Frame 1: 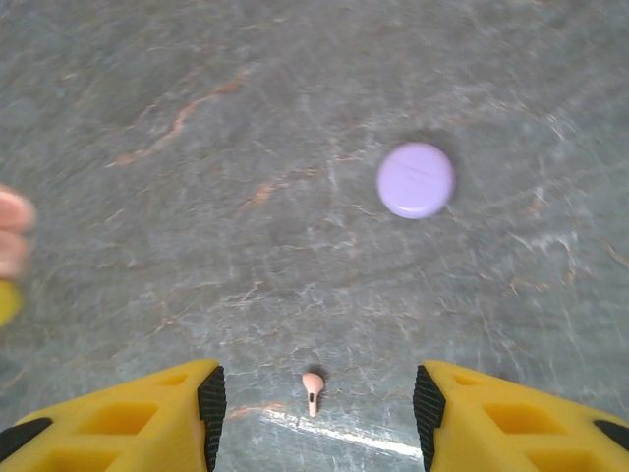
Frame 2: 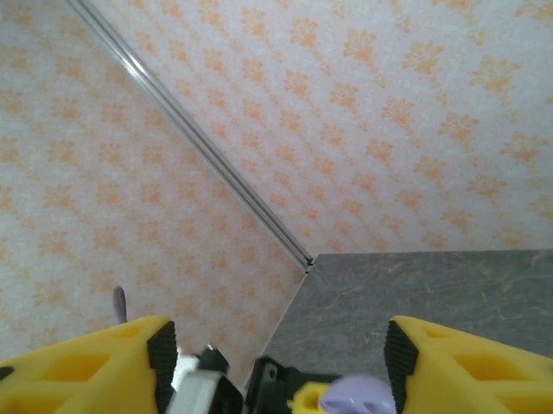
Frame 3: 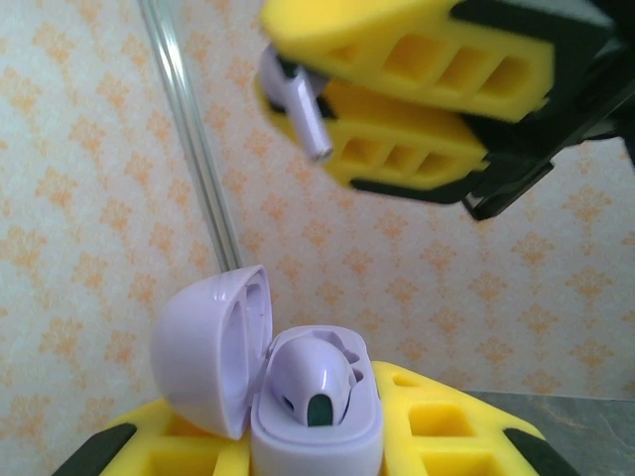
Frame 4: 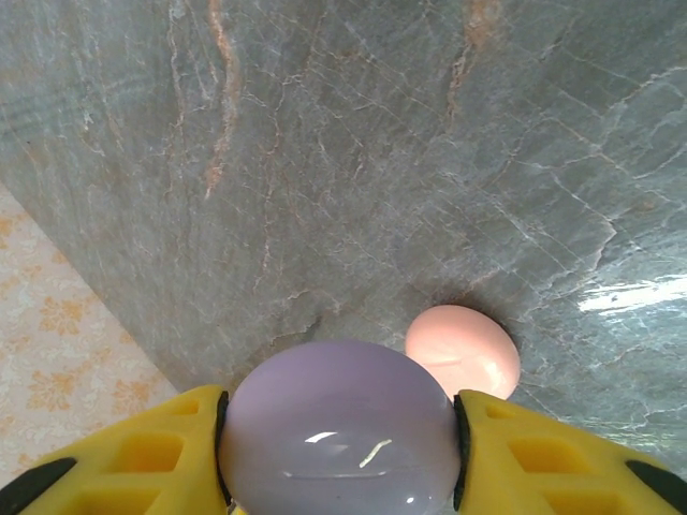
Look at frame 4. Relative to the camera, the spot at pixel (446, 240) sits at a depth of 17 centimetres.
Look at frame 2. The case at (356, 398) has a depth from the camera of 18 centimetres.
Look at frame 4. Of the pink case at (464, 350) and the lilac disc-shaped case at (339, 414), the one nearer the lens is the lilac disc-shaped case.
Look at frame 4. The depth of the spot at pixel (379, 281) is 20 centimetres.
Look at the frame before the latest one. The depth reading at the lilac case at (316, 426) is 6 centimetres.
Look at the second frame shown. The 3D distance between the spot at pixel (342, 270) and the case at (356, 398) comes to 73 centimetres.
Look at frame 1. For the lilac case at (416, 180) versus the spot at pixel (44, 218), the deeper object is the spot at pixel (44, 218).
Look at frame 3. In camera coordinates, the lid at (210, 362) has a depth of 6 centimetres.
